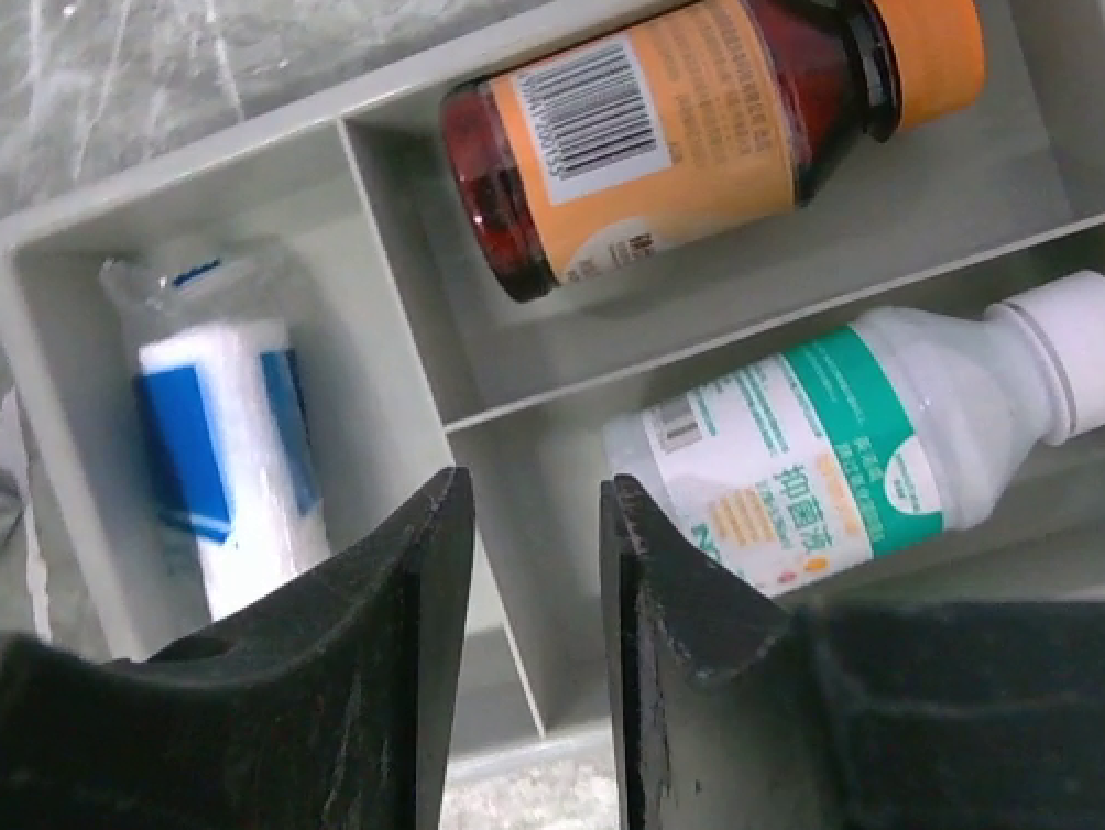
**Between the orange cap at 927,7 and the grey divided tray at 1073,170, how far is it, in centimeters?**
approx. 5.3 cm

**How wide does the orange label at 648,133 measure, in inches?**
approx. 1.8 in

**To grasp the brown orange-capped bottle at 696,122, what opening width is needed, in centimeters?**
approx. 4.1 cm

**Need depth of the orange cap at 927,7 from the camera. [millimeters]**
approx. 154 mm

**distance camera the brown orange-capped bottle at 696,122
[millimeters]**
approx. 153 mm

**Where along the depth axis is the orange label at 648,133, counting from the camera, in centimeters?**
approx. 15.4 cm

